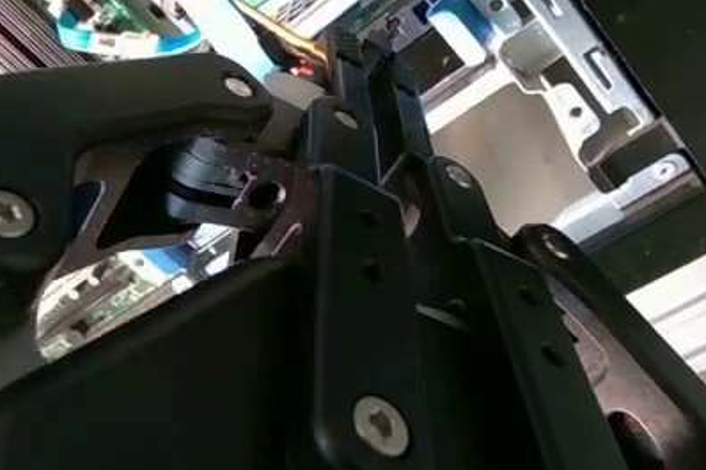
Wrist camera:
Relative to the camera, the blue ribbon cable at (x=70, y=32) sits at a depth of 0.274 m.
